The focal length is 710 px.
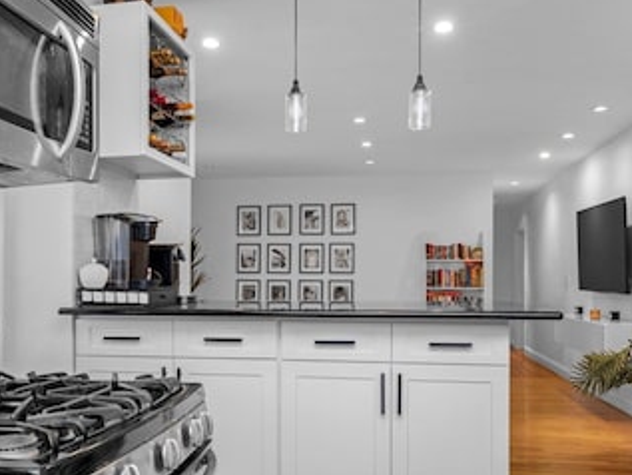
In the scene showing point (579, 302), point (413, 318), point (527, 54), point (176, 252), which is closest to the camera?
point (413, 318)

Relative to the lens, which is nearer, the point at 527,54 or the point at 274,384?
the point at 274,384

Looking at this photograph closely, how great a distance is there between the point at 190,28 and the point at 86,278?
176cm

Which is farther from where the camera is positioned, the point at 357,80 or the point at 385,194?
the point at 385,194

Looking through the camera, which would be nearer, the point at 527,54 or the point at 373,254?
the point at 527,54

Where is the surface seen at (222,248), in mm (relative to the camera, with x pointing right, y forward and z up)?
(-1298, 9656, -158)

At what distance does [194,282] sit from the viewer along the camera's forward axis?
893cm

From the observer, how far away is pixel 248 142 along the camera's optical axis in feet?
23.3

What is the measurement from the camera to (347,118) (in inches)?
241

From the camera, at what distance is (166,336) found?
2.66 meters

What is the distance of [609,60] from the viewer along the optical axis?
4543mm

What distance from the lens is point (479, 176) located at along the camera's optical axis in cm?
914

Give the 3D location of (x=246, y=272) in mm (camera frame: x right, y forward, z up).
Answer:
(-966, 9632, -486)

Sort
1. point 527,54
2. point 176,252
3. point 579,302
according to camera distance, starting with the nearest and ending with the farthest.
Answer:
point 176,252 → point 527,54 → point 579,302

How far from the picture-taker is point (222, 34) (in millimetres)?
4000

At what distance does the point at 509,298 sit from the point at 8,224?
11601 mm

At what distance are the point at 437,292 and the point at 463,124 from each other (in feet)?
10.4

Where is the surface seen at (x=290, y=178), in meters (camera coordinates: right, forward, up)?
(-0.36, 9.56, 0.78)

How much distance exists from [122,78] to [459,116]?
3959 mm

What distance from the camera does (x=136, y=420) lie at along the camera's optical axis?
1.23 meters

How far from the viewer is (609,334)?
624cm

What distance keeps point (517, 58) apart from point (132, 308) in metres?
3.02

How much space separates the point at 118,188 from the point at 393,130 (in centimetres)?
390
